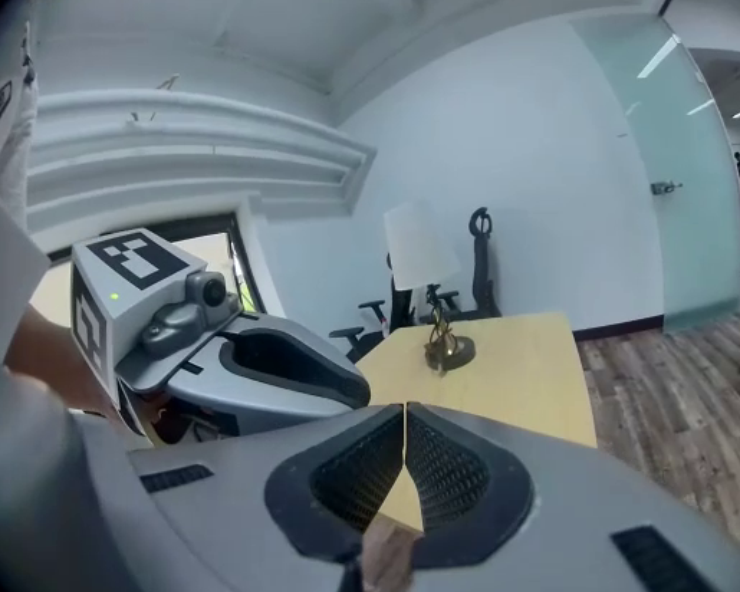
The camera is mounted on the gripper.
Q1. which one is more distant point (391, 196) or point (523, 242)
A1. point (391, 196)

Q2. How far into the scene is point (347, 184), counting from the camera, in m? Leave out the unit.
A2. 2.02

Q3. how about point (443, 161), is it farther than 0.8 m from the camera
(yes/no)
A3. yes

